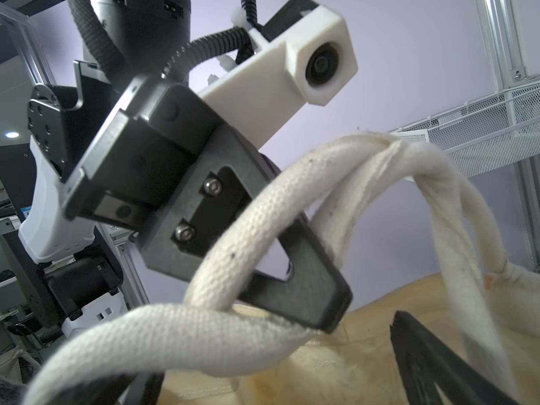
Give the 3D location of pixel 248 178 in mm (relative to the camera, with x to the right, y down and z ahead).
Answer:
(-8, -9, 89)

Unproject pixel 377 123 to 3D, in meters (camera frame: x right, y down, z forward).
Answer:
(0.257, -0.179, 0.525)

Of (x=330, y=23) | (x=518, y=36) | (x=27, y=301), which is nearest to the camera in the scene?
(x=330, y=23)

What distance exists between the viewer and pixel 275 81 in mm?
116

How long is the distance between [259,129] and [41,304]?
35.0 cm

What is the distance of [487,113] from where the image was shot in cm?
47.4

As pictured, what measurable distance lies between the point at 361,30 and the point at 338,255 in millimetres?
602

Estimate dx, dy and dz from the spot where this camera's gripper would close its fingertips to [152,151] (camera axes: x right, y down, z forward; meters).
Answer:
(-0.053, -0.067, 0.000)

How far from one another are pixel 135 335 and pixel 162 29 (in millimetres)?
157

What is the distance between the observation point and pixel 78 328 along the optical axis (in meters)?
0.306

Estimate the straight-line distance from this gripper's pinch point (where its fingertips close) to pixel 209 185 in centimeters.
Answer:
6.1

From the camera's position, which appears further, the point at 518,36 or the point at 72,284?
the point at 518,36

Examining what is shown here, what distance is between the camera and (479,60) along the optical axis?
0.479 meters

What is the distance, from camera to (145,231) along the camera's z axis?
0.107 metres

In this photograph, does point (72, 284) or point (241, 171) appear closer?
point (241, 171)

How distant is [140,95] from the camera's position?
0.092 metres

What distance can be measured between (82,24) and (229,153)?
10.0 cm

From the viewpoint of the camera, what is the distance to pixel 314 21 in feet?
0.339

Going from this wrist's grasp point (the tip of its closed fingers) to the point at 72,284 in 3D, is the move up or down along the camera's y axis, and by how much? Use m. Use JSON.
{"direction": "down", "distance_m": 0.051}

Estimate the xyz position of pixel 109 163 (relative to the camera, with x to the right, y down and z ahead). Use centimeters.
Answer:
(-6.1, -1.4, 8.9)

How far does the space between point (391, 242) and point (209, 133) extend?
59.2 cm

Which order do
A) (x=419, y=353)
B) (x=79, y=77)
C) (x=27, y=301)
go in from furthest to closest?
(x=27, y=301), (x=79, y=77), (x=419, y=353)

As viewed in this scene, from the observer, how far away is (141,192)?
0.101 meters

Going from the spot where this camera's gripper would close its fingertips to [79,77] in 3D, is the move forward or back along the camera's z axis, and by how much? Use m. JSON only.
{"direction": "forward", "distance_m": 0.068}

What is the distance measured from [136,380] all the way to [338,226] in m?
0.086

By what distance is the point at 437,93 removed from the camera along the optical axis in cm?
50.0
